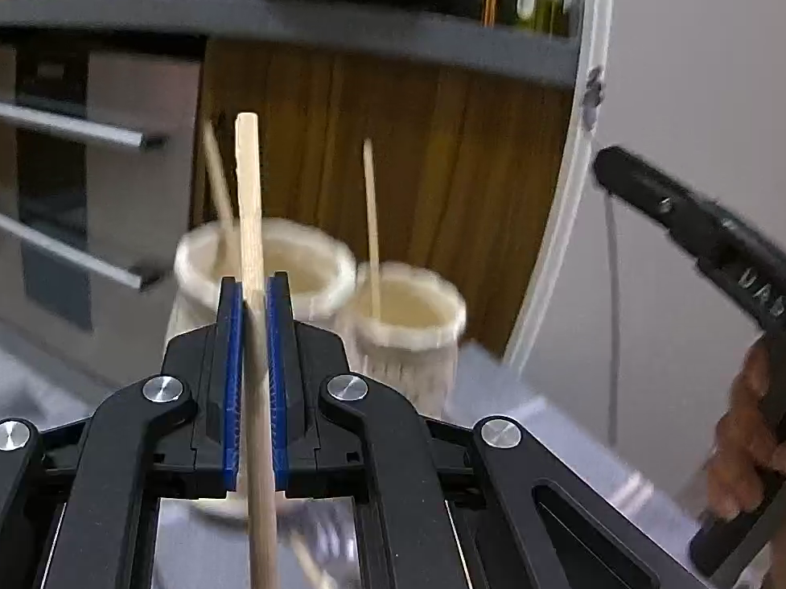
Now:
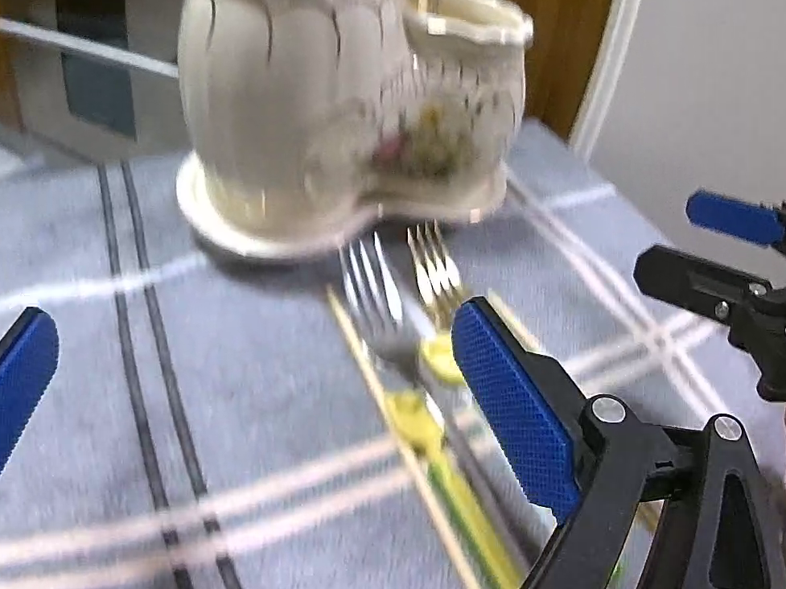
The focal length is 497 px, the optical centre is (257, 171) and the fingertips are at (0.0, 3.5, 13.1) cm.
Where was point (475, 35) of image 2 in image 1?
[414, 343]
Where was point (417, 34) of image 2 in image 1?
[366, 343]
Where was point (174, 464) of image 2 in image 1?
out of view
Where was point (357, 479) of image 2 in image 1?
out of view
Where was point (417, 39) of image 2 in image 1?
[365, 346]
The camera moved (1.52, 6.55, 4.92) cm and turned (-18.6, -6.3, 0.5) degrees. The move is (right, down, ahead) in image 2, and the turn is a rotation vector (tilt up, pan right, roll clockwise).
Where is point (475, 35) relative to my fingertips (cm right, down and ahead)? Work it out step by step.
In image 1: (414, 343)
Lens distortion: too large to triangulate
Estimated depth: about 18.9 cm
Right of the camera: about 9.2 cm
Down from the camera: about -5.7 cm
From the fingertips = (right, down, depth) - fingertips = (9.2, -5.7, 18.9) - (0.0, 3.5, 13.1) = (9.2, -9.2, 5.8) cm
Would closing now pinch that exact spot? no
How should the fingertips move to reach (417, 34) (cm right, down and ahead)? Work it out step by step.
In image 1: (366, 343)
Lens distortion: too large to triangulate
Estimated depth: about 19.7 cm
Right of the camera: about 6.8 cm
Down from the camera: about -5.8 cm
From the fingertips = (right, down, depth) - fingertips = (6.8, -5.8, 19.7) - (0.0, 3.5, 13.1) = (6.8, -9.3, 6.6) cm
Would closing now pinch that exact spot? no
